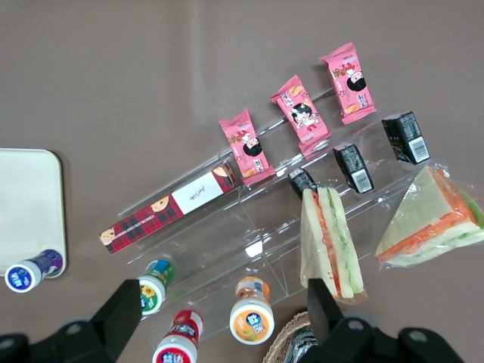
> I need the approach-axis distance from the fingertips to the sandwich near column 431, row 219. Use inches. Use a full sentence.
For the fingertips to be even with the sandwich near column 431, row 219, the arm must advance 7.2 inches.
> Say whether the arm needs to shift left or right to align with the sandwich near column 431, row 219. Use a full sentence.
In the photo, the sandwich near column 431, row 219 is found to the right of the gripper.
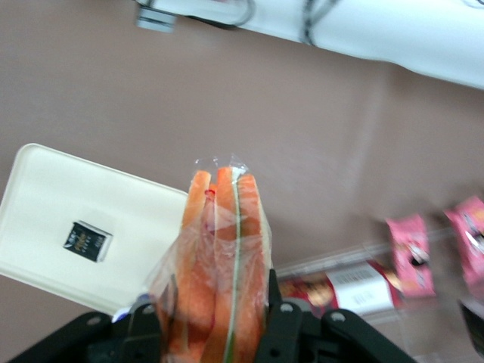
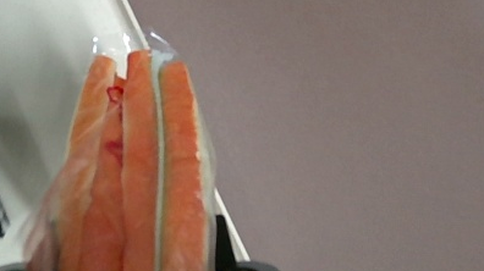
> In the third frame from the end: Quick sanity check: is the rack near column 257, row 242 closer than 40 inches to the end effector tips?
Yes
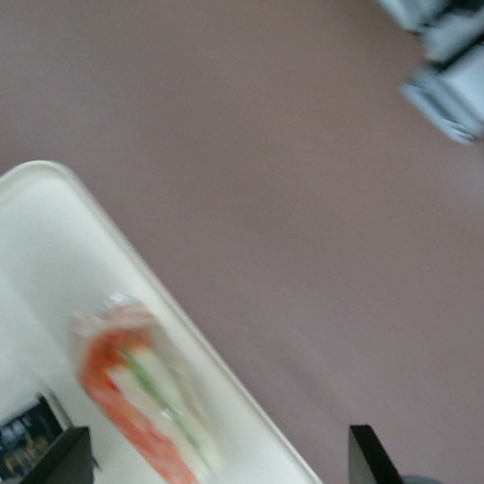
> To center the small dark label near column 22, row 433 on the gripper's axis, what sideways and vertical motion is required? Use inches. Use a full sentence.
Aligning the claw with the small dark label near column 22, row 433 in the gripper frame takes 6.1 inches to the left and 3.1 inches down.
